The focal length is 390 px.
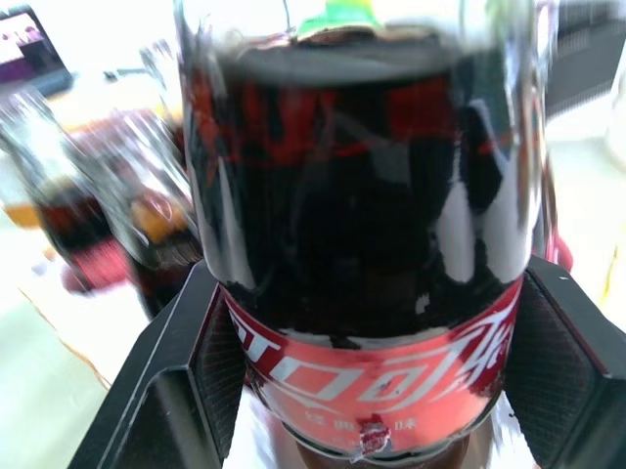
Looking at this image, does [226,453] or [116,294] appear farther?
[116,294]

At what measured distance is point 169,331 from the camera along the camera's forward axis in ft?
0.205

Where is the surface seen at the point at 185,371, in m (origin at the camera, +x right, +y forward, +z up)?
(-0.018, 0.056, -0.020)

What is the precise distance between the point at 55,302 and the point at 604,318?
0.735 feet

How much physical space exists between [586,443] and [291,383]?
0.149ft

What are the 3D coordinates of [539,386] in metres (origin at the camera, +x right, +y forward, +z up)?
(0.039, 0.065, -0.026)

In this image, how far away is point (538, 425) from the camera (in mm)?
65

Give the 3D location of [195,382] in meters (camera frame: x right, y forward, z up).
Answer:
(-0.017, 0.058, -0.022)

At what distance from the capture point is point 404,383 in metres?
0.056

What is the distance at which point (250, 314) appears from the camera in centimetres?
5.9

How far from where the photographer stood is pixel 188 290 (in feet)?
0.231

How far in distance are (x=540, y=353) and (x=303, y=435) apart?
43mm

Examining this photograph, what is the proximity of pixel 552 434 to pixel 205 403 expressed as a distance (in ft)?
0.185

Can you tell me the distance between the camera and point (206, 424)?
62mm

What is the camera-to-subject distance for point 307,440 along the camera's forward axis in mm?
66

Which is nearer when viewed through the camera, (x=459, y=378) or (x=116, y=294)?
(x=459, y=378)

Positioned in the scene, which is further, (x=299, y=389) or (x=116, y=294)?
(x=116, y=294)

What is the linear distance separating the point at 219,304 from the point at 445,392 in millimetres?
39

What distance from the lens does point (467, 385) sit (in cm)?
6.1

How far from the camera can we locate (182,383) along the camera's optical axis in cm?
5.7

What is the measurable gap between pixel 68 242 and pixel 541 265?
20.5 centimetres
